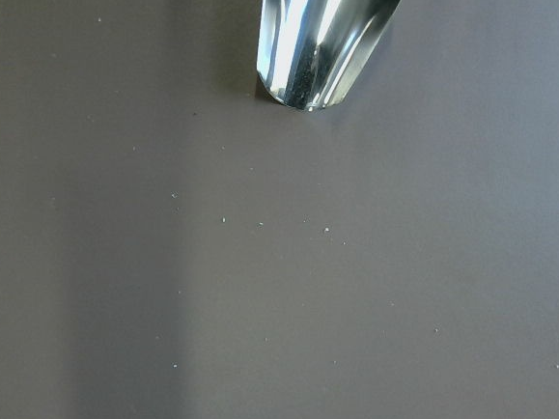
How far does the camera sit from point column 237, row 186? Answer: 13.6 inches
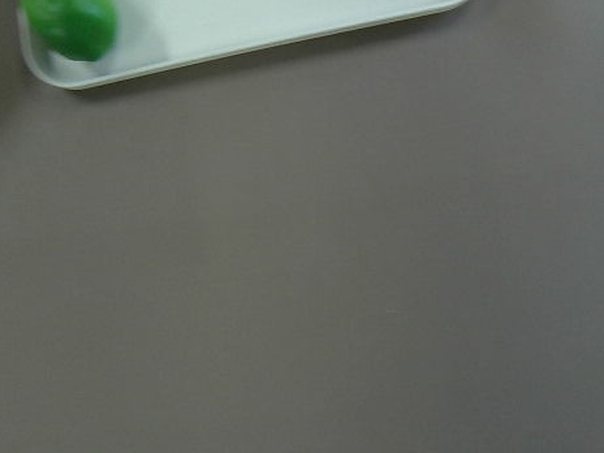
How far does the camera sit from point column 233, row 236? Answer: 15.0 inches
